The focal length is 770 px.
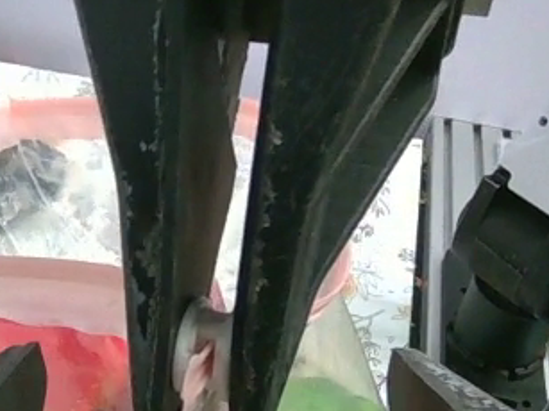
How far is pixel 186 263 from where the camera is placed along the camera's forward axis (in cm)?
11.4

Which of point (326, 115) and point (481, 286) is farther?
point (481, 286)

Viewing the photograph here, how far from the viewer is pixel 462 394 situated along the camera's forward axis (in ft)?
0.378

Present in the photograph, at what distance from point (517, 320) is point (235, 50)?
1.376 ft

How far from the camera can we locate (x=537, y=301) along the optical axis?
461 millimetres

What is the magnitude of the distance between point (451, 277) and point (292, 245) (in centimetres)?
51.7

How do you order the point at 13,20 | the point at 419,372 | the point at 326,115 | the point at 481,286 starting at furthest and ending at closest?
1. the point at 13,20
2. the point at 481,286
3. the point at 419,372
4. the point at 326,115

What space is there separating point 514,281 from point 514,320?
4.7 centimetres

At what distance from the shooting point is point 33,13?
81.2cm

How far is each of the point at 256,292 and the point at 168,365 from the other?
0.74 inches

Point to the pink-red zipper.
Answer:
(2,281)

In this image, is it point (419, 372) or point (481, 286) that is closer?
point (419, 372)

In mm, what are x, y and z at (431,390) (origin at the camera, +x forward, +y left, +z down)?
(119, -24, 29)

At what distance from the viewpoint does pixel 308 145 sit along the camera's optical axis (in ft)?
0.328

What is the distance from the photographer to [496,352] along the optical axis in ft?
1.706

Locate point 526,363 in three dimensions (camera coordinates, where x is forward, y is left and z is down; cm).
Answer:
(52.5, -17.0, 10.8)

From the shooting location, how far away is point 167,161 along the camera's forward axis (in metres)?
0.104

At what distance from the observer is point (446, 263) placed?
2.033 feet
